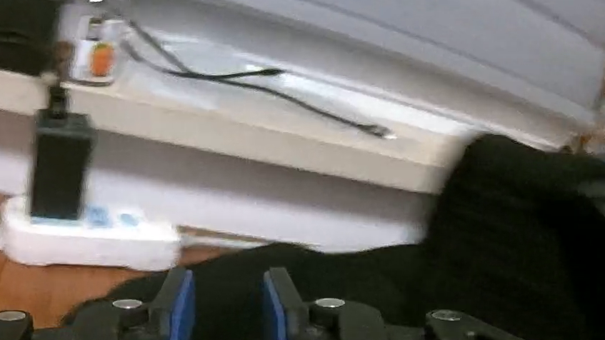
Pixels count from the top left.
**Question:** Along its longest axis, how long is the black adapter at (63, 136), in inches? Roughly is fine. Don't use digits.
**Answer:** Three inches

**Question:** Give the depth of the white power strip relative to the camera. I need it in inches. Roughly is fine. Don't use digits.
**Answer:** Fourteen inches

